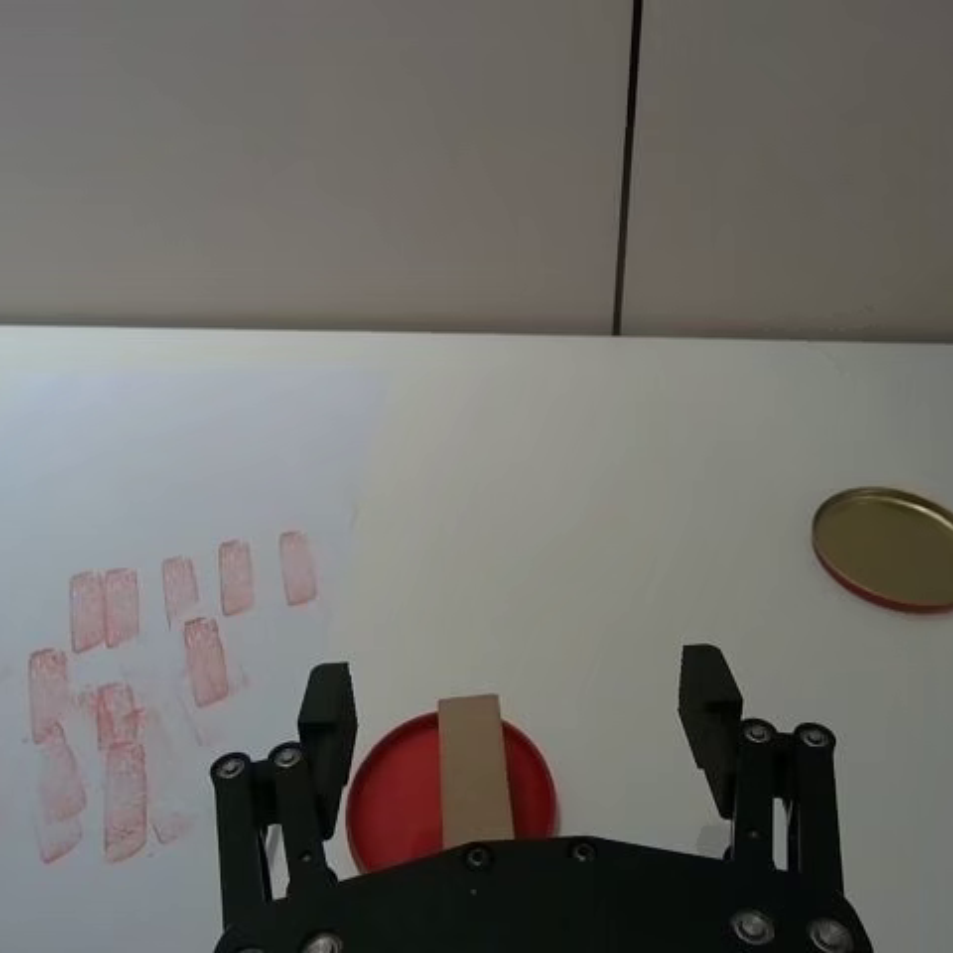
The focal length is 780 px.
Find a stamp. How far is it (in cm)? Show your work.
Position in the image: (469, 765)
Edges: (441, 773), (507, 769)
Size in pixels = sqrt((507 - 441)^2 + (773 - 769)^2) = 66 px
Physical size ≈ 1.8 cm
Distance from the camera = focal length * physical size / size in pixels = 780 * 1.8 / 66 = 21.3 cm
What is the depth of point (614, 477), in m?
0.367
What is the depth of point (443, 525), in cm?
34.7
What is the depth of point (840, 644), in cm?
29.6
